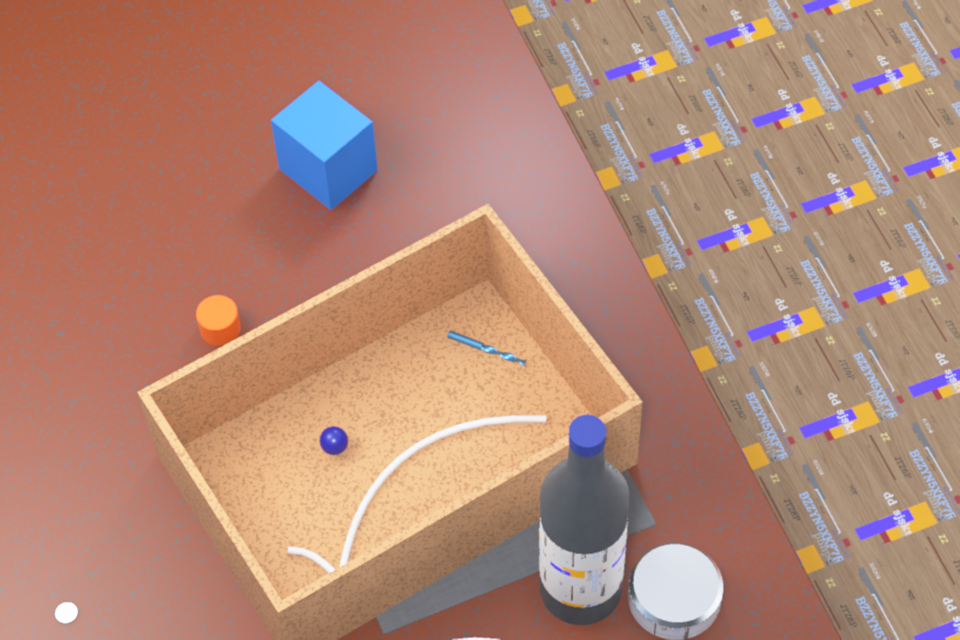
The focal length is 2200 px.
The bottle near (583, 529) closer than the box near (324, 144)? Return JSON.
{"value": true}
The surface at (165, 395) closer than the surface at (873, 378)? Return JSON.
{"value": true}
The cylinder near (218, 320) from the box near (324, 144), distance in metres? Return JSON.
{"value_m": 0.21}
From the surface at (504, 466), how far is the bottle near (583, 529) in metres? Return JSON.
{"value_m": 0.26}
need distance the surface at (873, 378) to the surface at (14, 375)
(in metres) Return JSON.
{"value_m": 1.22}
